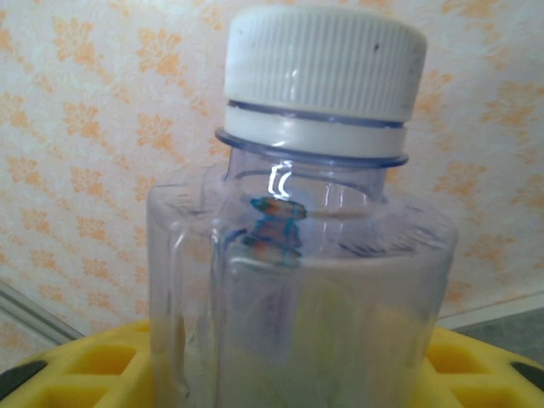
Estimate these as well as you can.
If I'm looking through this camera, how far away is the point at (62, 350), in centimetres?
~6.8 cm
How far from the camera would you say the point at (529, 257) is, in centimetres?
~44.9 cm
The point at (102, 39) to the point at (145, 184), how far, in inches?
~7.3 in
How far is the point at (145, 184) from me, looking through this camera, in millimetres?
~460 mm
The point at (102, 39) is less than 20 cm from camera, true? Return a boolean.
false
